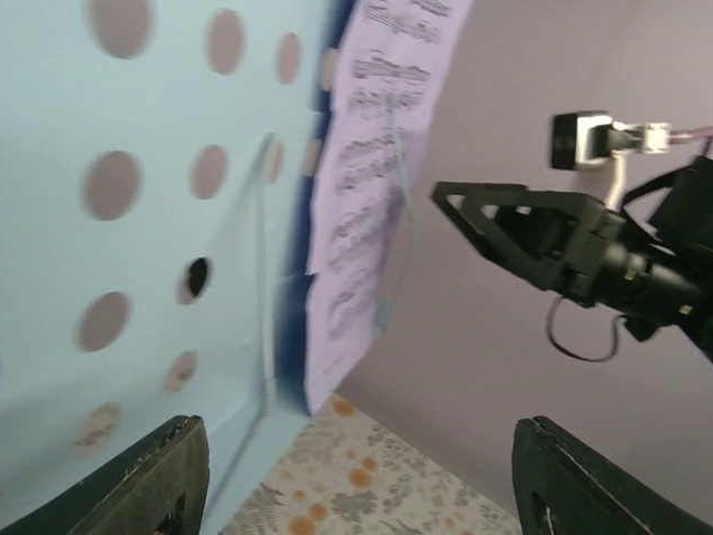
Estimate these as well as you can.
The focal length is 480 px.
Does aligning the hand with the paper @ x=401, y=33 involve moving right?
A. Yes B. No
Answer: A.
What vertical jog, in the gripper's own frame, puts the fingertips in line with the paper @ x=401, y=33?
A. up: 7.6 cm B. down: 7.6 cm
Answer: A.
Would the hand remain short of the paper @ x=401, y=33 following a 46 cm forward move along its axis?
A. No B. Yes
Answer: A.
